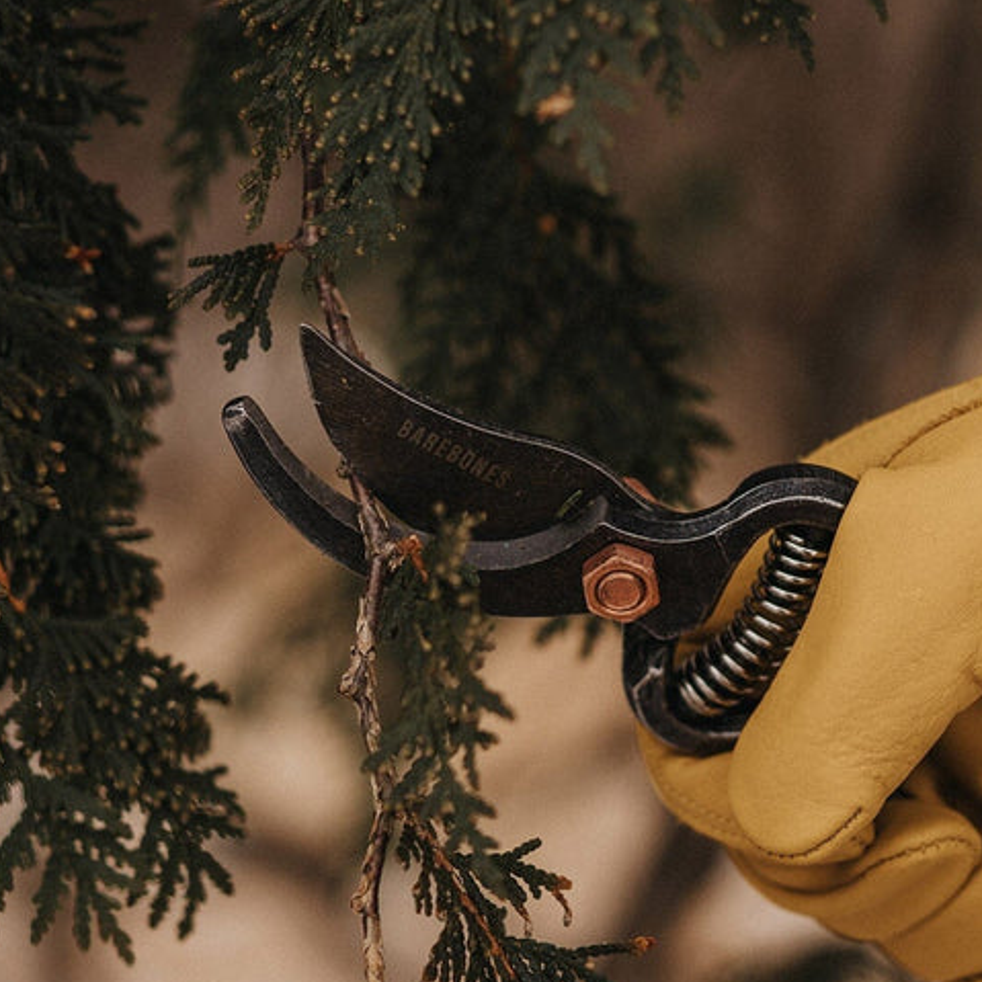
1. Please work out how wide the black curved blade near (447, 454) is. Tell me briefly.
My estimate is 1.9 cm.
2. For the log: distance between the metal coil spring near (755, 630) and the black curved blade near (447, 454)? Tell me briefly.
Roughly 6.0 cm in a straight line.
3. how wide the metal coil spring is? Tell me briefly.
Around 1.1 cm, I'd say.
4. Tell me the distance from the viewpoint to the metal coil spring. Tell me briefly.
37.8 cm from the camera.
